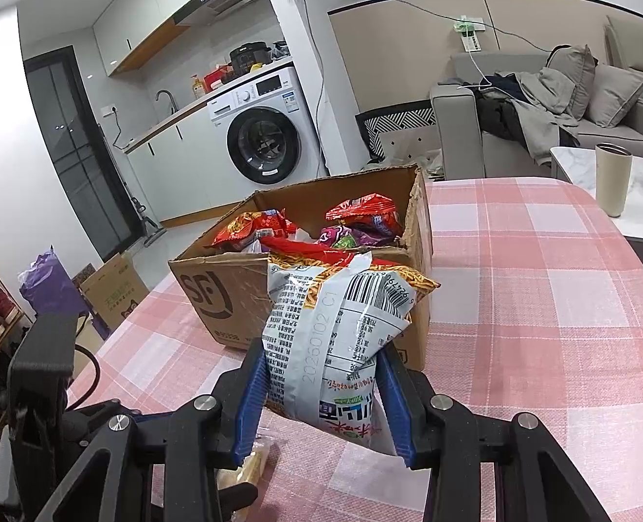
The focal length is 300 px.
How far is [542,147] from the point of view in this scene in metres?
1.020

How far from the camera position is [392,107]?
1990 millimetres

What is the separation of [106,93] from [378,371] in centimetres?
356.6

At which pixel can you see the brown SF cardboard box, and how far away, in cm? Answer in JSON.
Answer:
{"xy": [221, 291], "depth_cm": 25.0}

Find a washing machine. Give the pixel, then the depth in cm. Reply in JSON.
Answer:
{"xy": [267, 136], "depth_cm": 194.9}

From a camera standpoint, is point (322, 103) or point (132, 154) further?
point (132, 154)

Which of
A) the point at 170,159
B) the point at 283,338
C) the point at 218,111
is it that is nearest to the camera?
the point at 283,338

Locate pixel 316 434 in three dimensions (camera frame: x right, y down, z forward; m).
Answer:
(-0.004, 0.137, 0.208)

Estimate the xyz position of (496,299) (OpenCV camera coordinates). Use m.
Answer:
(0.177, 0.037, 0.263)

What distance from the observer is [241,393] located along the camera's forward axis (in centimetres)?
8.3

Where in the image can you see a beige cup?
[612,180]

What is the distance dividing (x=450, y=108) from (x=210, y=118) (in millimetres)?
1621

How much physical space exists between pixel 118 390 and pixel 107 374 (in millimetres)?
59

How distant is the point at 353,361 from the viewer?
10.2cm

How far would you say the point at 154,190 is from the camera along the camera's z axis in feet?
8.755

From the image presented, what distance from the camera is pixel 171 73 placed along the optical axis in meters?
2.282

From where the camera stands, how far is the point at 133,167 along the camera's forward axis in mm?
2590

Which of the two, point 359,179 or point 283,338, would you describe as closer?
point 283,338

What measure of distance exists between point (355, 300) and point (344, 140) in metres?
1.920

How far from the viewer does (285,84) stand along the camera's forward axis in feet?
5.324
